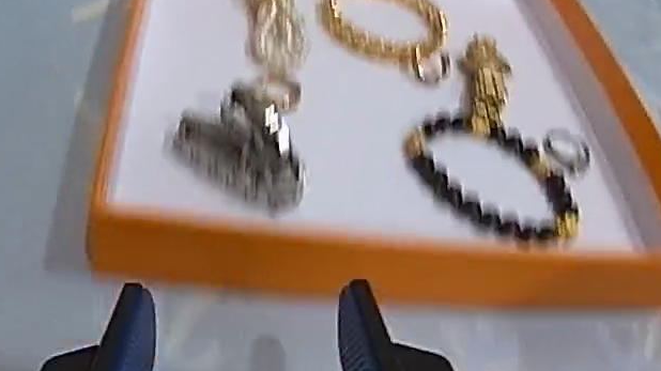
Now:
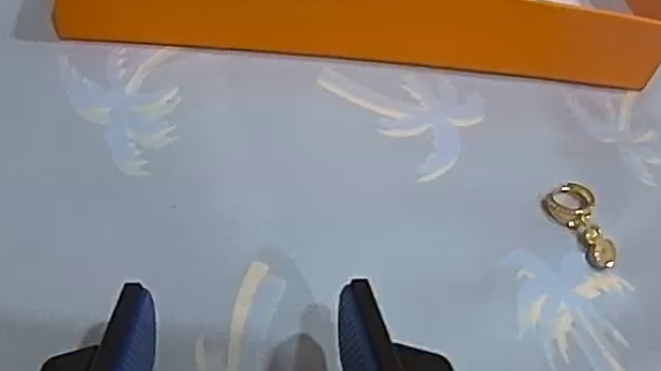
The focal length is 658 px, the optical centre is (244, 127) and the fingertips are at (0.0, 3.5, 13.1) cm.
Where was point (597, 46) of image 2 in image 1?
[634, 281]
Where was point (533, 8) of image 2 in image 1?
[580, 260]
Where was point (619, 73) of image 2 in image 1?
[651, 299]
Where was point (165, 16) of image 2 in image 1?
[205, 261]
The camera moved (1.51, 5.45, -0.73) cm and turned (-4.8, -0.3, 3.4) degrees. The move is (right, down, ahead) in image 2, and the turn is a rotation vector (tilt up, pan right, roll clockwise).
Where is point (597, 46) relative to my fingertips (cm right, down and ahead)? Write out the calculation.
Match in image 1: (634, 281)
Lens distortion: too large to triangulate
Depth by eye ≈ 19.6 cm
Right of the camera ≈ 11.8 cm
Down from the camera ≈ -2.7 cm
Offset = (right, down, depth) - fingertips = (11.8, -2.7, 19.6) - (0.0, 3.5, 13.1) = (11.8, -6.2, 6.5) cm
Is that point where the fingertips would close? no
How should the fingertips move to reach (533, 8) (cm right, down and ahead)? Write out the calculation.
Match in image 1: (580, 260)
Lens distortion: too large to triangulate
Depth by eye ≈ 18.3 cm
Right of the camera ≈ 8.7 cm
Down from the camera ≈ -3.6 cm
Offset = (right, down, depth) - fingertips = (8.7, -3.6, 18.3) - (0.0, 3.5, 13.1) = (8.7, -7.1, 5.2) cm
Is that point where the fingertips would close? no
